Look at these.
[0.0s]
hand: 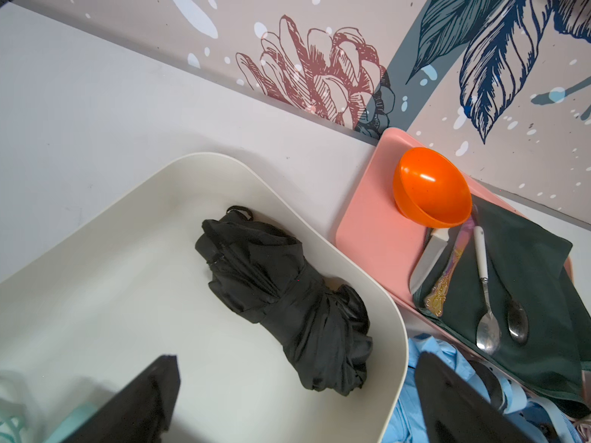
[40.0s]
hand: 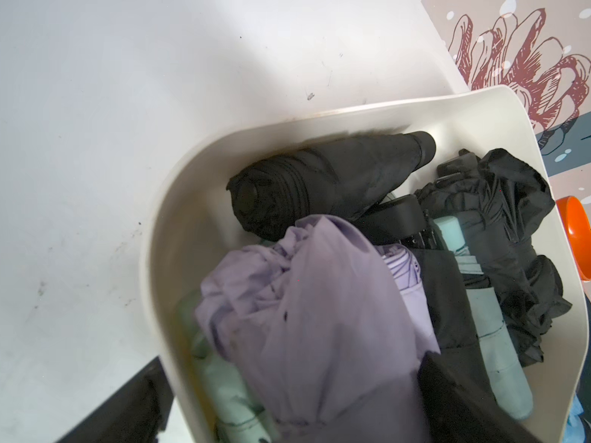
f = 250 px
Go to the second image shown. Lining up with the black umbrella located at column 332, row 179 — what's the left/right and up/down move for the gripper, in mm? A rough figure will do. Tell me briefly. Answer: 17 mm right and 48 mm up.
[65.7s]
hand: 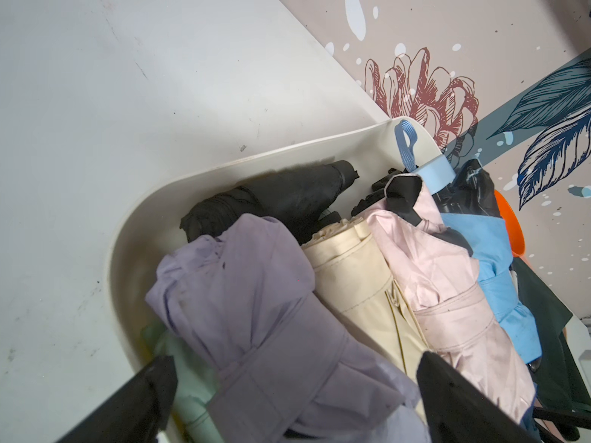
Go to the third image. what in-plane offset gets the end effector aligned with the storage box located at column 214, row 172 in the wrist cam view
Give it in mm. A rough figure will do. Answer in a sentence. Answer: You'd go 47 mm left and 46 mm up.
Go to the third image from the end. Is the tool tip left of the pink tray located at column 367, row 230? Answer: yep
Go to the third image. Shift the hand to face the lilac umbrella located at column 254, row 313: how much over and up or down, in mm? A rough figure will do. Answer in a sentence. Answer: Translate 19 mm left and 7 mm up.
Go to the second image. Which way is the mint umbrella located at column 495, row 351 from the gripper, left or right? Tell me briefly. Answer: Right, I think.
